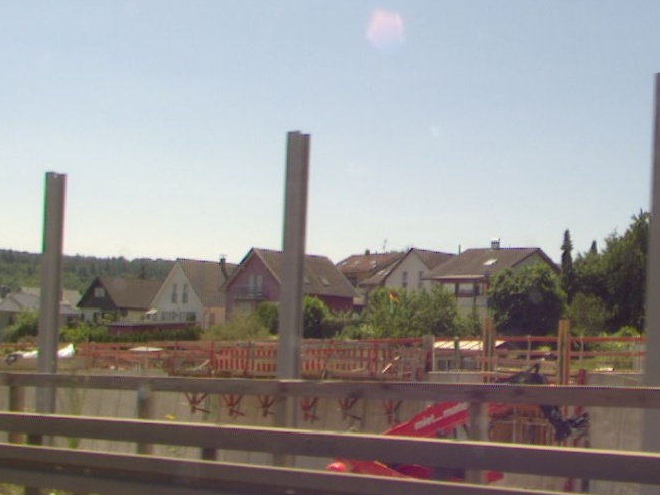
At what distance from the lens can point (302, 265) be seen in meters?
13.1

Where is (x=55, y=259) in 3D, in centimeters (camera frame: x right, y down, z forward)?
(-424, 21, 1622)

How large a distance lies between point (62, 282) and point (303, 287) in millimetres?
4972

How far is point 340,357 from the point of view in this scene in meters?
36.1

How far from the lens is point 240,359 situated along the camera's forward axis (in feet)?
137

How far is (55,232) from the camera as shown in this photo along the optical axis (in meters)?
16.2

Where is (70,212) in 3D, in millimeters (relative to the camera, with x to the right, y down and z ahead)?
(-4041, -499, 16330)

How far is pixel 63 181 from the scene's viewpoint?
16.4m

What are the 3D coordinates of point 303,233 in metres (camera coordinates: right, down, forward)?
(-0.31, -0.16, 13.16)

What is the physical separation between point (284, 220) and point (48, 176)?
16.5 feet

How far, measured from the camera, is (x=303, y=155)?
13.1m

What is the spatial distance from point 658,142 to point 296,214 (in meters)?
4.90

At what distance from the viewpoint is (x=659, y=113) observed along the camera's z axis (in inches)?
391

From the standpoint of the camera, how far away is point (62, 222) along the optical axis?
643 inches

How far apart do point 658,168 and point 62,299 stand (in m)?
9.92

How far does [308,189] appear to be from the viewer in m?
13.1
